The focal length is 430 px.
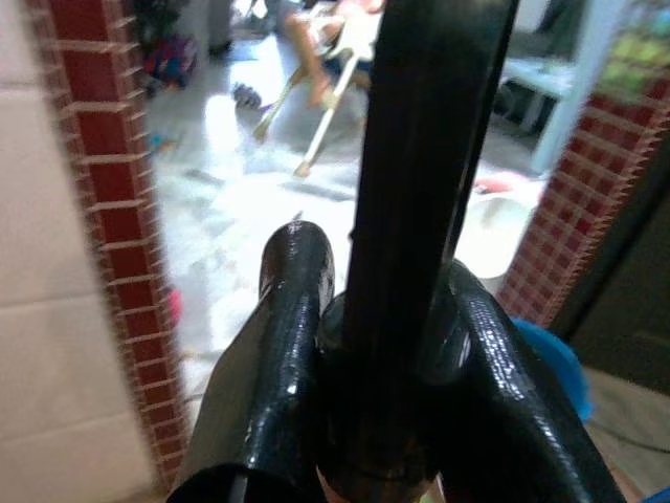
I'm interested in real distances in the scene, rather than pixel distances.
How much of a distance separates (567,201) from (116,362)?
963 mm

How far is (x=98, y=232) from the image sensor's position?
1.463 ft

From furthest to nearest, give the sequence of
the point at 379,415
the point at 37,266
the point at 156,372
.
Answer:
1. the point at 156,372
2. the point at 37,266
3. the point at 379,415

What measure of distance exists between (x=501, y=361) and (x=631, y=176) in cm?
100.2

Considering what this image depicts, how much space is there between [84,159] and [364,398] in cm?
42.7

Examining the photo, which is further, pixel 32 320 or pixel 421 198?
pixel 32 320

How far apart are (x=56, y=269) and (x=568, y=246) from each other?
3.277 feet

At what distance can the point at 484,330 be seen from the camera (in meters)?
0.065

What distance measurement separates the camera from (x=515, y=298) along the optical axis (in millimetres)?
1158

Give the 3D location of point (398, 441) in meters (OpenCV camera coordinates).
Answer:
(0.009, 0.029, 0.064)

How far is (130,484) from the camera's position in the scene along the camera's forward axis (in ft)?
2.544

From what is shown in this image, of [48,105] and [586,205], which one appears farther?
[586,205]

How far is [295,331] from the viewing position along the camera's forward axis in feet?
0.212

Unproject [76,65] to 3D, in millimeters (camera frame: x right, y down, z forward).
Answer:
(-216, -154, 351)

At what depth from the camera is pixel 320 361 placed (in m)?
0.063

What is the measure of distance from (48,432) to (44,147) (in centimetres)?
44.8

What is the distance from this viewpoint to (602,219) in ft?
3.013

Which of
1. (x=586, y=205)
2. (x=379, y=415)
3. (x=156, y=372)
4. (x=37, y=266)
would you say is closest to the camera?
(x=379, y=415)

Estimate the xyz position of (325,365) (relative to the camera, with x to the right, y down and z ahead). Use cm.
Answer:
(-0.2, 1.7, 6.3)

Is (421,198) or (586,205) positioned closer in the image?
(421,198)

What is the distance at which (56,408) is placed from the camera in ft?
1.924

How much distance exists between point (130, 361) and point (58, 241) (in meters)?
0.207

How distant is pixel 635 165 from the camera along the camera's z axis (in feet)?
2.784
